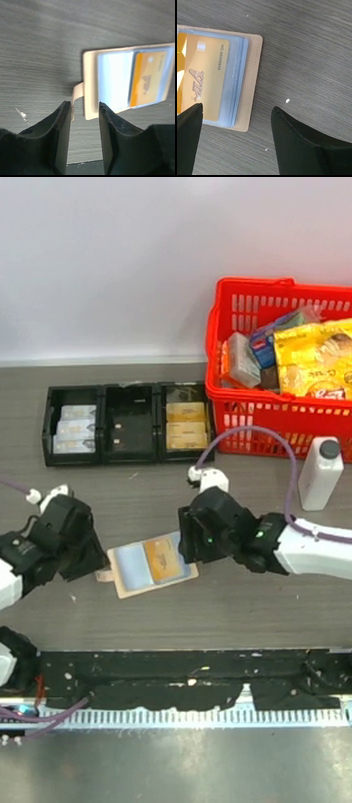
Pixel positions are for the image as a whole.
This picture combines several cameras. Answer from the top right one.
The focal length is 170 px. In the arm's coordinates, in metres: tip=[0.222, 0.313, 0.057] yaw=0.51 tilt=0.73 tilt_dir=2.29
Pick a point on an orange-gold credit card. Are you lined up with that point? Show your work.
Orange-gold credit card: at (199, 75)
Where the gripper would land, going straight down: (242, 100)
Error right in the image ≈ -0.044 m
Error up in the image ≈ 0.026 m
Image right, in the arm's axes = (cos(yaw), sin(yaw)) = (cos(0.51), sin(0.51)) = (0.873, 0.488)
Image up, in the arm's axes = (-sin(yaw), cos(yaw)) = (-0.488, 0.873)
Move = error right × image right + error up × image up = -0.044 × (0.873, 0.488) + 0.026 × (-0.488, 0.873) = (-0.051, 0.001) m
Goal = tip + move = (0.222, 0.313) + (-0.051, 0.001) = (0.171, 0.314) m
Distance to move = √((-0.051)² + 0.001²) = 0.051 m
Lined up (within 0.02 m)? 0.051 ≥ 0.02, so no
